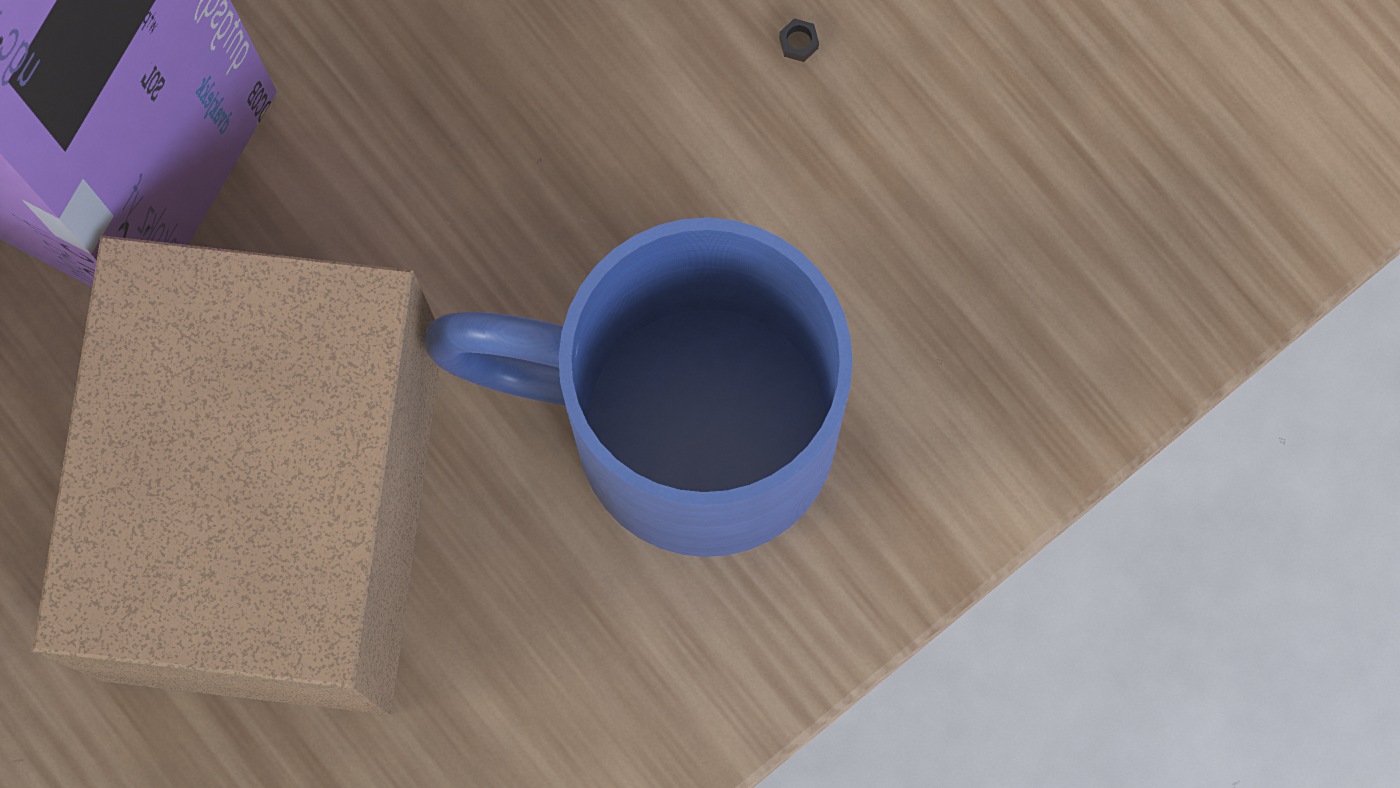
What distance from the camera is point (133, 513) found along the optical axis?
2.096 feet

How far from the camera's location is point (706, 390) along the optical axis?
2.351 ft

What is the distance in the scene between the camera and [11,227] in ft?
2.27

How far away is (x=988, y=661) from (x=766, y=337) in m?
0.69

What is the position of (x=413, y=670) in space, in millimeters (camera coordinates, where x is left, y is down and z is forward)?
(74, 72, 706)

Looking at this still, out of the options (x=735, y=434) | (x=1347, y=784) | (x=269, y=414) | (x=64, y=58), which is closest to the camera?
(x=64, y=58)

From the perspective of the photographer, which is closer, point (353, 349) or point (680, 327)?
point (353, 349)

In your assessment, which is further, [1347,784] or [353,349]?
[1347,784]

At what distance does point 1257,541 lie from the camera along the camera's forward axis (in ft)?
4.58

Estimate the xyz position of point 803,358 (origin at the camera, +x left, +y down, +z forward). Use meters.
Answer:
(-0.027, -0.009, 0.718)

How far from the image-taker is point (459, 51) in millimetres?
740

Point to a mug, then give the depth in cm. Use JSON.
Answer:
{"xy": [683, 380], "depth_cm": 71.7}

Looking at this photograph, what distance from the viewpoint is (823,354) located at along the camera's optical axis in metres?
0.68

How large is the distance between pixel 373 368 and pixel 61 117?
95mm

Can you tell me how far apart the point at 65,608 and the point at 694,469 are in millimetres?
168

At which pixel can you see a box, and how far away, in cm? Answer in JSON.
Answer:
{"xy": [241, 476], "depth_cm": 64.1}

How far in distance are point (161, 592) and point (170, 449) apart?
0.03 meters

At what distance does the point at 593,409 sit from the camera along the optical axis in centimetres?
71.6

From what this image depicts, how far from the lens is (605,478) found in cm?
65.2
